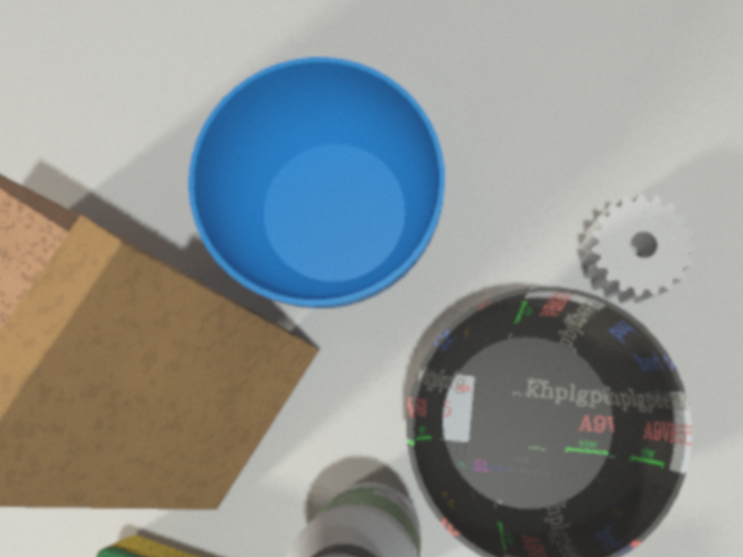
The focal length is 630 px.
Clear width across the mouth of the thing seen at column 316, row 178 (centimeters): 9.3
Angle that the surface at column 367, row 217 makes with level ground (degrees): 0
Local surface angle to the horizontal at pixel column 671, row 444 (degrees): 84
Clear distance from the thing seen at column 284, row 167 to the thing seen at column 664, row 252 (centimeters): 6.5
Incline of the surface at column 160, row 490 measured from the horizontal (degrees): 71
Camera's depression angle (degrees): 78
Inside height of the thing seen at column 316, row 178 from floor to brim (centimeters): 4.4
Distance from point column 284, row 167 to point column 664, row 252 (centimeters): 16.9
